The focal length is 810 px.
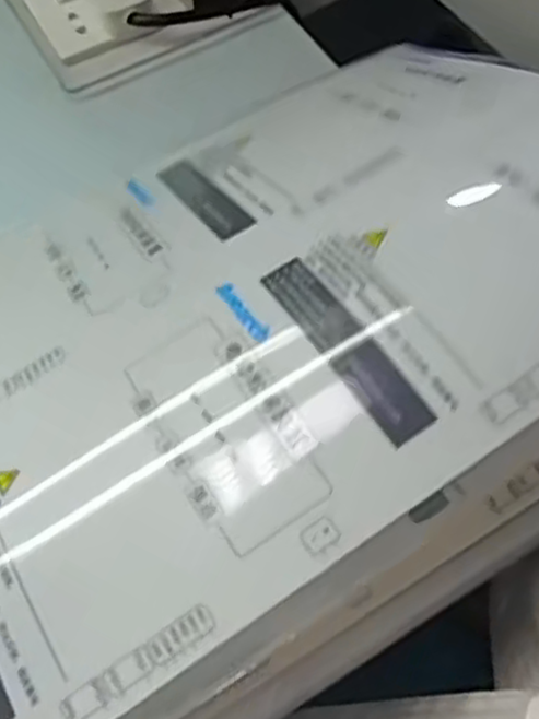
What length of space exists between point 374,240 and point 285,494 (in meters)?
0.114

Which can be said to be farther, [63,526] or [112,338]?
[112,338]

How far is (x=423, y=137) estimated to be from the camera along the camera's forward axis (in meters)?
0.382

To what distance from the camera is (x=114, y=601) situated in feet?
0.976

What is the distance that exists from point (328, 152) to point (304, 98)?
77 millimetres

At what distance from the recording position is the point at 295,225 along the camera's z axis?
1.203 feet

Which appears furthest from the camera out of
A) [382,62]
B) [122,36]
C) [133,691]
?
[122,36]

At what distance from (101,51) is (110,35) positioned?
13mm

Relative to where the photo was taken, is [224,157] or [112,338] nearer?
[112,338]

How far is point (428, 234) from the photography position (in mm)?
336

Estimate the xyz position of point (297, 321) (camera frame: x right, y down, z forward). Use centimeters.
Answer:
(1.1, -1.5, 32.9)

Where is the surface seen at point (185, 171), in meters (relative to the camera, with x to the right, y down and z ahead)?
(-0.046, -0.103, 0.439)

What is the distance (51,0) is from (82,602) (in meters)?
0.463

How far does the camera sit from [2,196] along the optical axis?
658mm

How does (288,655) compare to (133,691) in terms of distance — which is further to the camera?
(288,655)

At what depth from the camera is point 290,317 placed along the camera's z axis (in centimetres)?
33.1

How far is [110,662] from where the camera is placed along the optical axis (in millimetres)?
288

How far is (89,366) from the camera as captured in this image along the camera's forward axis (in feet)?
1.145

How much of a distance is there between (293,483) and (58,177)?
45.2 centimetres

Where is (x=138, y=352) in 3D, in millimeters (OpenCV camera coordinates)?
(-56, -3, 345)

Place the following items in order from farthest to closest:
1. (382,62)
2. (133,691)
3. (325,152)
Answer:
(382,62), (325,152), (133,691)

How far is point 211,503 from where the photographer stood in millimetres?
304

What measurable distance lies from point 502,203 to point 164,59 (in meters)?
0.309
